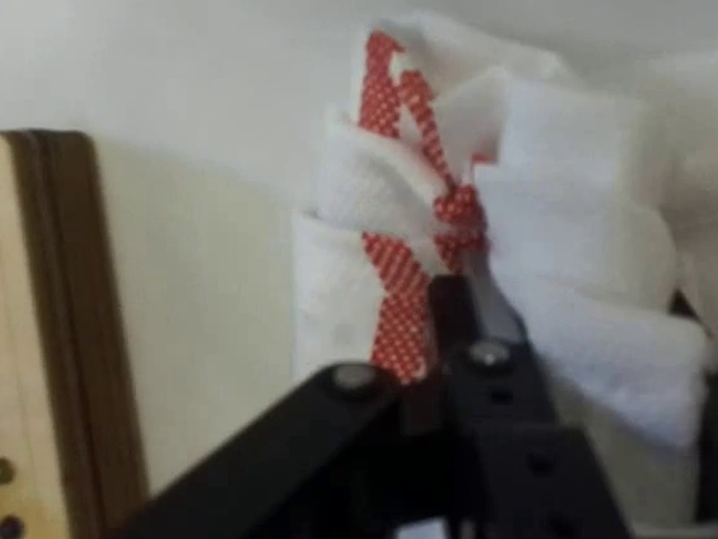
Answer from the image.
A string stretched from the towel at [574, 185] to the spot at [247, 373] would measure 9.7 centimeters.
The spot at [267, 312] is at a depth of 20.5 centimeters.
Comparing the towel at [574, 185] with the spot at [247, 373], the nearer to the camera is the towel at [574, 185].
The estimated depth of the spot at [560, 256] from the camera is 13.8 centimeters.
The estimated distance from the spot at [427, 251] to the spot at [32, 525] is 10.3 centimeters.
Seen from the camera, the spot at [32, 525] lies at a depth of 19.8 centimeters.
